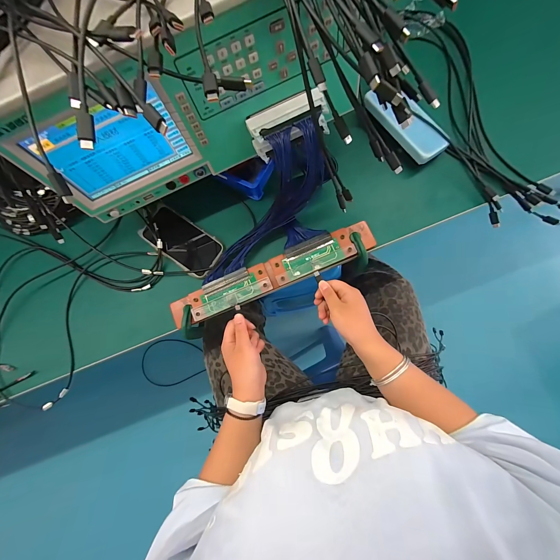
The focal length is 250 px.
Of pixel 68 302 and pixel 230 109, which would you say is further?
pixel 68 302

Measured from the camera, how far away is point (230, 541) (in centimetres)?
22.8

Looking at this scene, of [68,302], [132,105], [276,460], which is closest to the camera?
[132,105]

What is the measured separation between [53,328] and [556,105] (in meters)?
1.30

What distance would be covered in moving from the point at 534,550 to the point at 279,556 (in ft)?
0.58

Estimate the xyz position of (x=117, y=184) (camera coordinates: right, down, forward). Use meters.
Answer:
(-0.223, -0.130, 0.349)

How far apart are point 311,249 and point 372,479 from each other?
30.4cm

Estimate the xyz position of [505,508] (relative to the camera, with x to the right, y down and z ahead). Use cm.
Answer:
(17.6, 17.8, 19.8)

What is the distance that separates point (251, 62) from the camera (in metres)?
0.28

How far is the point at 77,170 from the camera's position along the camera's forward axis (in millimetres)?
313

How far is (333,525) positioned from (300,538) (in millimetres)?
28

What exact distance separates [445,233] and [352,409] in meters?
1.45

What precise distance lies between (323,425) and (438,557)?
0.14m

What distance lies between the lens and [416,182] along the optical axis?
0.46 metres

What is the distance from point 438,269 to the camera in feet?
4.91

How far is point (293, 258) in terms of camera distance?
425 millimetres

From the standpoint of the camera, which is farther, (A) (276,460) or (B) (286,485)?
(A) (276,460)

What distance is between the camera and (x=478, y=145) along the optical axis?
0.44 metres

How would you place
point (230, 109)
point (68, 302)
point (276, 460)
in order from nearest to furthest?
point (276, 460) < point (230, 109) < point (68, 302)

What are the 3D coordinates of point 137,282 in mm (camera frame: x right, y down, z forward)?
(-257, 4, 458)

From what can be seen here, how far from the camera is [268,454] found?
28.0cm

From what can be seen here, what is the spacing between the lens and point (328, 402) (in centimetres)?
34.7

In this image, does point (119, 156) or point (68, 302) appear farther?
point (68, 302)
